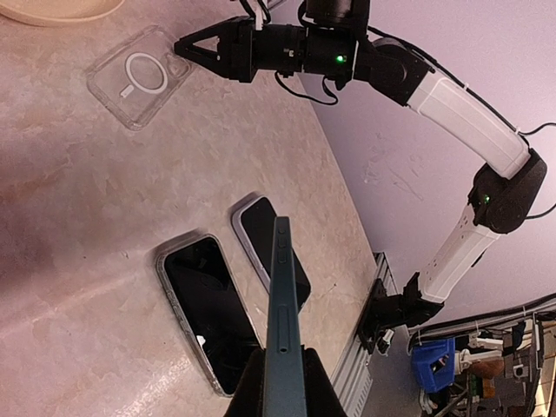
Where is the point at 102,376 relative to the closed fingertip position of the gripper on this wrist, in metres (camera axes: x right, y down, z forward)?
(-0.128, 0.069, 0.078)

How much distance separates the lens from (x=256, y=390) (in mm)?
68

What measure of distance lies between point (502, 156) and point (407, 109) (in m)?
0.37

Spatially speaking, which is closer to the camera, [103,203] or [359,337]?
[103,203]

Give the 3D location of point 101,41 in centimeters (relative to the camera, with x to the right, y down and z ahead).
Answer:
(-18.2, -17.2, 24.5)

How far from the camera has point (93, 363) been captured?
171 millimetres

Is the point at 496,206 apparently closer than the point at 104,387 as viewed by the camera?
No

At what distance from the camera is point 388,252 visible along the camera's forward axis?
30.67 inches

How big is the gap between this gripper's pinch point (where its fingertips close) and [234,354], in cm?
20.6

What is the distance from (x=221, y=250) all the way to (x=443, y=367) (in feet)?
2.85

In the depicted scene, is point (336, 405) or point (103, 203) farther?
point (103, 203)

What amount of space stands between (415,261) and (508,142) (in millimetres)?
503

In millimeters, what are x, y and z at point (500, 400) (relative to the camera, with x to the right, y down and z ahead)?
(2668, 2305, 2492)

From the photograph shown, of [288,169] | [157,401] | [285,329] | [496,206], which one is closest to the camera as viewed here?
[285,329]

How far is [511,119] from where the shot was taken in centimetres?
53.4

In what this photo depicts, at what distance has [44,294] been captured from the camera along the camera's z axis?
0.16 m

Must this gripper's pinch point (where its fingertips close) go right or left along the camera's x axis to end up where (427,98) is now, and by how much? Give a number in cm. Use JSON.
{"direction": "right", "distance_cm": 16.6}

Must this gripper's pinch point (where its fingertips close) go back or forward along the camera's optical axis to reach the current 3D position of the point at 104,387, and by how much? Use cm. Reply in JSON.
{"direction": "forward", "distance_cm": 7.6}

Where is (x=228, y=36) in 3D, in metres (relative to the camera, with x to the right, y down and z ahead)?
(-0.054, -0.184, 0.288)

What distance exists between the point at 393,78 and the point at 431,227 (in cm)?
51.8

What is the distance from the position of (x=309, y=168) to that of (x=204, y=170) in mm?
267

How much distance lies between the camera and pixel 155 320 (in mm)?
227

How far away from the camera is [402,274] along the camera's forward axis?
780 millimetres

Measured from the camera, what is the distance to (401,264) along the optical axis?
0.77 m

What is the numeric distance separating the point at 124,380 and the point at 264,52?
1.099ft

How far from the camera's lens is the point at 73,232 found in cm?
19.0

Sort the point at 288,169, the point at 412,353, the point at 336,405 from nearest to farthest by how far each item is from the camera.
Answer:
the point at 336,405, the point at 288,169, the point at 412,353
